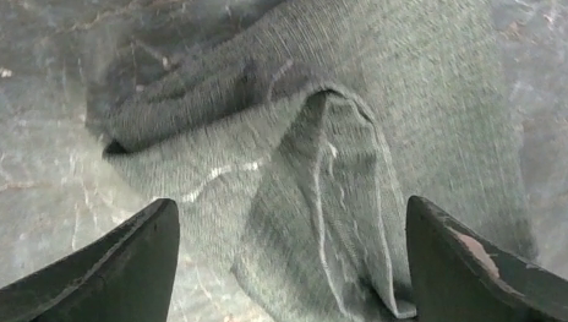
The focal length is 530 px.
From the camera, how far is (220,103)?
0.601ft

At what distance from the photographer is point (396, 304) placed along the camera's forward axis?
0.884 ft

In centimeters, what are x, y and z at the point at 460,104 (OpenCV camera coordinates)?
(8.1, -2.6, 24.0)

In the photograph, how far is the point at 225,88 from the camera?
0.601 feet

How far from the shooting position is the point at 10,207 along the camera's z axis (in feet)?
0.590

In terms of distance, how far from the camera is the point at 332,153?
21.4 cm

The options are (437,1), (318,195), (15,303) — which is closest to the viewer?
(15,303)

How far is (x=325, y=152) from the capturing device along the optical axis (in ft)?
0.692

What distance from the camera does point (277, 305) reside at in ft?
0.795

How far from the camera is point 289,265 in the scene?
23.2 centimetres

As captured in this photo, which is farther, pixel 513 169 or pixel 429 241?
pixel 513 169

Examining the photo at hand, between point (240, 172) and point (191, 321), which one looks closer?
point (240, 172)

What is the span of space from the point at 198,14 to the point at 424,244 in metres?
0.108

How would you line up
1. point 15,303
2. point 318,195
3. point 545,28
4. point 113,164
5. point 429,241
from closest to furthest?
point 15,303 → point 429,241 → point 113,164 → point 318,195 → point 545,28

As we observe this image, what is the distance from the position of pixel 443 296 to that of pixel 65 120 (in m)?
0.130

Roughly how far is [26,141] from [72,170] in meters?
0.019

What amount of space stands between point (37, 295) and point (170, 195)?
4.00 inches

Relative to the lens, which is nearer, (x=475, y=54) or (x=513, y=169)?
(x=475, y=54)

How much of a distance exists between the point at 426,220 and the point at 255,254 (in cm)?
11.3

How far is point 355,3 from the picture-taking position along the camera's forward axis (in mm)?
189

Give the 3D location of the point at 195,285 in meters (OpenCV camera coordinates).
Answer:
(-0.039, 0.055, 0.237)

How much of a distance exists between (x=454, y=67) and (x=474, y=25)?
0.020 m

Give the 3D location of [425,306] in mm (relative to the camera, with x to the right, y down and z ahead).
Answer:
(33, 34, 124)
